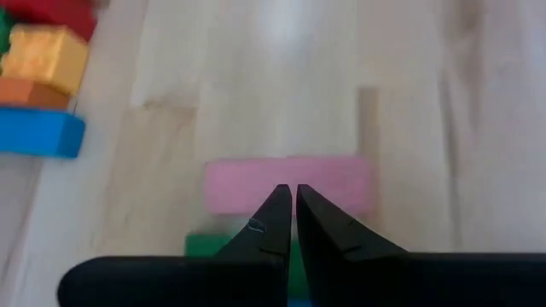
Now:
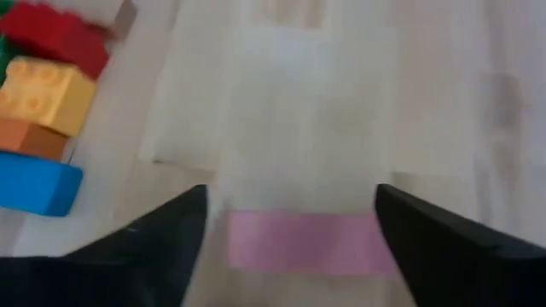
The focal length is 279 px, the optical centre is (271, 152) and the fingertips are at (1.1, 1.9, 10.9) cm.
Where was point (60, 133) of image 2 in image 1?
[61, 92]
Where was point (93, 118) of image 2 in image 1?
[89, 77]
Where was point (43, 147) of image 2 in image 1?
[48, 102]
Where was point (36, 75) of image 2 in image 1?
[33, 40]
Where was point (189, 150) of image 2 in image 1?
[174, 92]
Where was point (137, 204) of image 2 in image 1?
[134, 144]
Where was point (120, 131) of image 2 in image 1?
[113, 85]
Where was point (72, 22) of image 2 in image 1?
out of view
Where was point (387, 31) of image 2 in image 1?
out of view
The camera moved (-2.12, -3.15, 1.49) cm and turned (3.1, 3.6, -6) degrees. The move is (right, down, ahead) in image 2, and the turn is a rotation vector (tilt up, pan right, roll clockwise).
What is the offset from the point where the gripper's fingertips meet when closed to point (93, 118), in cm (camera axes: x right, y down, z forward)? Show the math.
Match in image 1: (89, 77)
Lens distortion: small
Without the rotation = (89, 77) rotated by (-3.1, -3.6, 6) degrees = (74, 70)
Disparity in y = 70 - 118 = -48 px
Pixels from centre = 70 - 152 = -82 px
Depth = (focal length · move down - pixels from centre · move ahead) / disparity = (279 · (-3.15) - (-82) · 1.49) / (-48) = (-878.85 - (-122.18)) / (-48) = -756.67 / (-48) = 15.8 cm
Right of the camera = (x - centre x) · depth / focal length = (93 - 271) · 15.8 / 279 = -10.1 cm
Down from the camera = (y - centre y) · depth / focal length = (118 - 152) · 15.8 / 279 = -1.9 cm
Offset = (right, down, depth) - fingertips = (-10.1, -1.9, 15.8) - (1.1, 1.9, 10.9) = (-11.2, -3.8, 4.9) cm
Is that point where the fingertips would close? no
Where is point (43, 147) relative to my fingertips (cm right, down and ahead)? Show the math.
Match in image 1: (48, 102)
Lens distortion: small
Without the rotation = (48, 102) rotated by (-3.1, -3.6, 6) degrees = (27, 90)
Disparity in y = 90 - 147 = -57 px
Pixels from centre = 90 - 152 = -62 px
Depth = (focal length · move down - pixels from centre · move ahead) / disparity = (279 · (-3.15) - (-62) · 1.49) / (-57) = (-878.85 - (-92.38)) / (-57) = -786.47 / (-57) = 13.8 cm
Right of the camera = (x - centre x) · depth / focal length = (43 - 271) · 13.8 / 279 = -11.3 cm
Down from the camera = (y - centre y) · depth / focal length = (147 - 152) · 13.8 / 279 = -0.2 cm
Offset = (right, down, depth) - fingertips = (-11.3, -0.2, 13.8) - (1.1, 1.9, 10.9) = (-12.4, -2.1, 2.9) cm
Is that point where the fingertips would close? no
